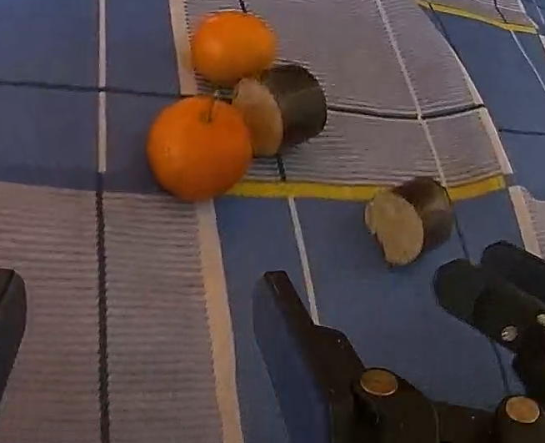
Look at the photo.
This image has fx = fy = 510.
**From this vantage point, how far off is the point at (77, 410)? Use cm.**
roughly 14.4 cm

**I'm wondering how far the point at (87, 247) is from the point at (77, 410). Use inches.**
roughly 2.3 in

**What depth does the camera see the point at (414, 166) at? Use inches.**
roughly 10.1 in

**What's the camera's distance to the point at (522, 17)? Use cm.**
roughly 39.8 cm

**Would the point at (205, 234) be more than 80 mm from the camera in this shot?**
yes

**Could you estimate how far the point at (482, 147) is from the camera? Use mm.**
roughly 266 mm

